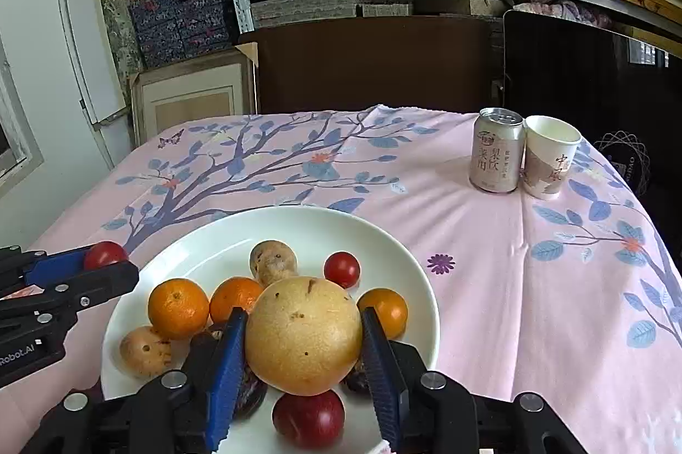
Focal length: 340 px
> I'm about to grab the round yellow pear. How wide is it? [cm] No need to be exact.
4cm
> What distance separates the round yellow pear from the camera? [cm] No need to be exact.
10cm
